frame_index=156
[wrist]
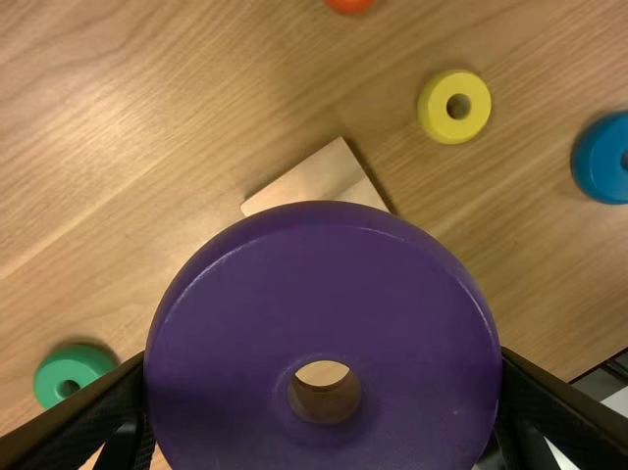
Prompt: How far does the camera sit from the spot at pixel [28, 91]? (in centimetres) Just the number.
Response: 25.3

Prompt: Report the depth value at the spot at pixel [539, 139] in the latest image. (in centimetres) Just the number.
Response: 28.2

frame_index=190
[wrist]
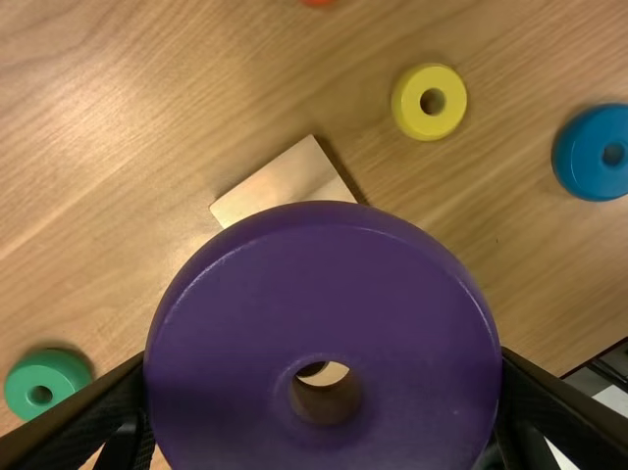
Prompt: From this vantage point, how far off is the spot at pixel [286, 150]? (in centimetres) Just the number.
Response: 26.6

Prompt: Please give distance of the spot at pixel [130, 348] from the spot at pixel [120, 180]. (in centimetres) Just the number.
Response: 13.1

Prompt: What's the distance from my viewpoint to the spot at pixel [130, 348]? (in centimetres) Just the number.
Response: 29.6

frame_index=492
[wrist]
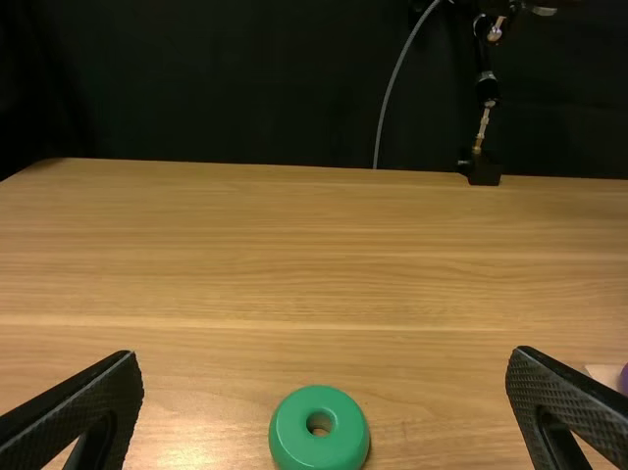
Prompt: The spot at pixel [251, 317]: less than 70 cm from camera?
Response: yes

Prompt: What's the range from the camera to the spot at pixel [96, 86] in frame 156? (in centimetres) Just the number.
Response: 25.5

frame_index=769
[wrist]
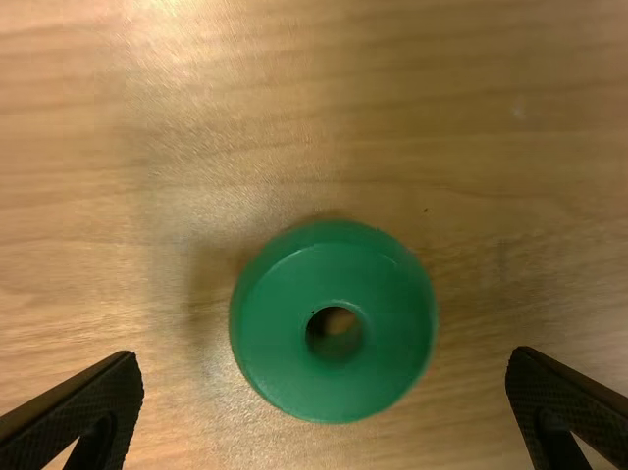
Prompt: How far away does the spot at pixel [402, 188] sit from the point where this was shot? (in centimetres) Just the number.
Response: 11.3

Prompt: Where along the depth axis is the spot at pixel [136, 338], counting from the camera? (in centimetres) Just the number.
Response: 12.0

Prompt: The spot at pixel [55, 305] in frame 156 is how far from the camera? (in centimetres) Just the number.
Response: 28.9

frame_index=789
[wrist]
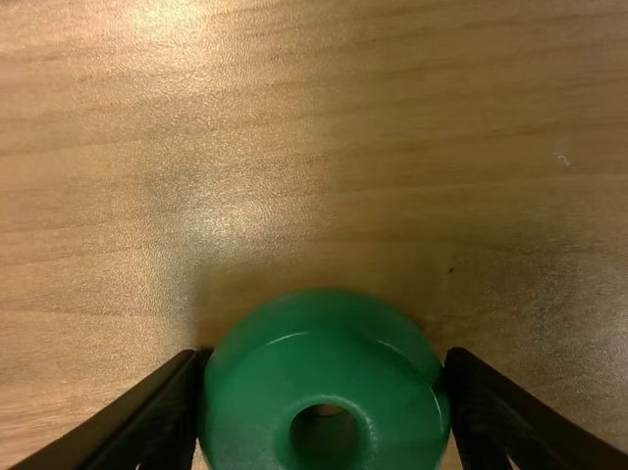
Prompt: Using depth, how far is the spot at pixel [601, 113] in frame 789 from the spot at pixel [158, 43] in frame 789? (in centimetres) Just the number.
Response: 10.1

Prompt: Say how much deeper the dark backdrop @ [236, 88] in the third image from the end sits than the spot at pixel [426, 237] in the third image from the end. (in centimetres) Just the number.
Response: 19.8

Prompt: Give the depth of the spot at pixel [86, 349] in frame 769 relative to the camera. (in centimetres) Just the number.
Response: 12.0

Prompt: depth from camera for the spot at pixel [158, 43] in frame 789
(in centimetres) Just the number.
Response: 8.3

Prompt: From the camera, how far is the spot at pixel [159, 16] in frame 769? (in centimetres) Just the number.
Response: 10.4

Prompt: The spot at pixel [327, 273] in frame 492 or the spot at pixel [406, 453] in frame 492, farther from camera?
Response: spot at pixel [327, 273] in frame 492

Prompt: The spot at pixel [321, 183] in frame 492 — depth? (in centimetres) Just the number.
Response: 55.4

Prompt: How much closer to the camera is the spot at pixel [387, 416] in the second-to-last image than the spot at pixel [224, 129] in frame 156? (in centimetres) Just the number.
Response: 14.1

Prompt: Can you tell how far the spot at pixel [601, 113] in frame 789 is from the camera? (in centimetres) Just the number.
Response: 8.7

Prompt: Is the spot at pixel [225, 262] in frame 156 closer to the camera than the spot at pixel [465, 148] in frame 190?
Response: yes

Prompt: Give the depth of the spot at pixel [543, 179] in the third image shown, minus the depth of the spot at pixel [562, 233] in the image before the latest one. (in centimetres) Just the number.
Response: 50.3

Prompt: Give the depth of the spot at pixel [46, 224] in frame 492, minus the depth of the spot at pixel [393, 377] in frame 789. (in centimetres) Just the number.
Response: 34.5

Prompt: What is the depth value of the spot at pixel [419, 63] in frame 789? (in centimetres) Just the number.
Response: 8.5

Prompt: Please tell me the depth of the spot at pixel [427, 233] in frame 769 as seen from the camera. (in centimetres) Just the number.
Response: 11.6

